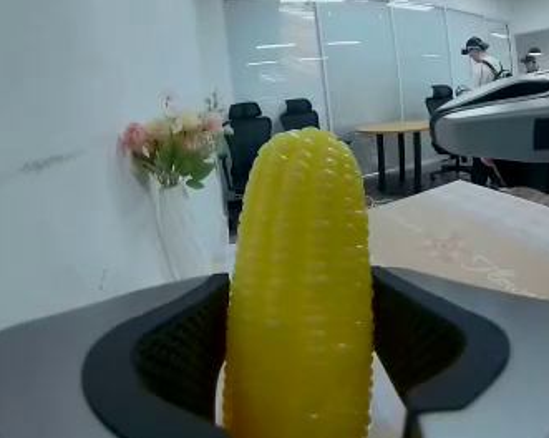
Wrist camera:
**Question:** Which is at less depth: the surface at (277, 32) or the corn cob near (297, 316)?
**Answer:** The corn cob near (297, 316).

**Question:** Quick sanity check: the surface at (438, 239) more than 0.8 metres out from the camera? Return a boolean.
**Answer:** False

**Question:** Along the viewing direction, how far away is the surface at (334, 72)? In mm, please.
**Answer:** 2461 millimetres.

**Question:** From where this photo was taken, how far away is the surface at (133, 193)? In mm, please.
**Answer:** 374 millimetres.

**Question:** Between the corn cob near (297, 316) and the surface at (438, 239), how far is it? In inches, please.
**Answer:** 21.6 inches.

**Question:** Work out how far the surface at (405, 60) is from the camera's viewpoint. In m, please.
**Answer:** 2.513 metres.

